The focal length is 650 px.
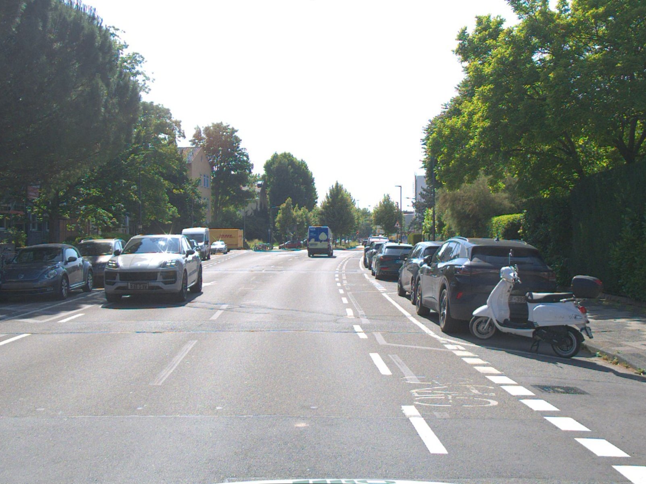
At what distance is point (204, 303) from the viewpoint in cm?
1602

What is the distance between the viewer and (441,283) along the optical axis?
35.9ft

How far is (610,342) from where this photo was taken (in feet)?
33.8

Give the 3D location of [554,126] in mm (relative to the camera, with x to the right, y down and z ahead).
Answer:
(5772, -2748, 16353)

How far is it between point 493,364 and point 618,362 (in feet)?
7.18

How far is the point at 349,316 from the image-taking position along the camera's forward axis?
13713 millimetres

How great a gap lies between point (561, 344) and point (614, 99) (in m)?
8.87

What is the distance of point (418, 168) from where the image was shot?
131ft

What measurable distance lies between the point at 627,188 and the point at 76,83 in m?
17.7

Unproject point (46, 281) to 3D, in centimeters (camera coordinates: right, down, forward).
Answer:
(-725, 99, 1697)

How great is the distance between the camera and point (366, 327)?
11.6 metres

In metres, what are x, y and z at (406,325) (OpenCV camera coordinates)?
(1.52, 1.45, 11.86)

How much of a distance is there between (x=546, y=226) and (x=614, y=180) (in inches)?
162

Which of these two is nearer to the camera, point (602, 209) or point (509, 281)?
point (509, 281)

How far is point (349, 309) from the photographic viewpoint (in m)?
14.7

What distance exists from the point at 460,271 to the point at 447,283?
3.17 ft

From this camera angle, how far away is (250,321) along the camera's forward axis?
1242 centimetres

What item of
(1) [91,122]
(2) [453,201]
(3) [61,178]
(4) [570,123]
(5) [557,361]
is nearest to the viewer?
(5) [557,361]

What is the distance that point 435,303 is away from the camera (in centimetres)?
1255

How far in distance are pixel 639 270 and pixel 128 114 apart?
1730cm

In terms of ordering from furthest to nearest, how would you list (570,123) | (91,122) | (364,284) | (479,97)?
(364,284) > (91,122) > (479,97) > (570,123)

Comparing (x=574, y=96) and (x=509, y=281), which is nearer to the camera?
(x=509, y=281)

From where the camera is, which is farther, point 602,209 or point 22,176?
point 22,176
